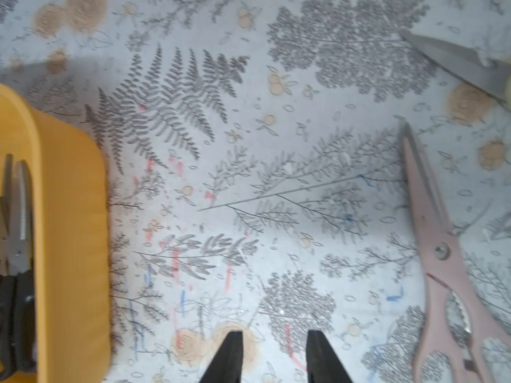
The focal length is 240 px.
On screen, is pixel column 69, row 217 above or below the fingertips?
above
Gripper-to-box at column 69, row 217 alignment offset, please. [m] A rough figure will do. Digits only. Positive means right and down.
-0.14, -0.01
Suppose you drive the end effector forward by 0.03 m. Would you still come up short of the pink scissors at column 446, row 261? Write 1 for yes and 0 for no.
1
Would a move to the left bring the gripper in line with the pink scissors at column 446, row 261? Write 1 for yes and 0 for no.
0
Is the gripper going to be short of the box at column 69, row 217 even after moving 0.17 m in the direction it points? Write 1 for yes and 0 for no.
0
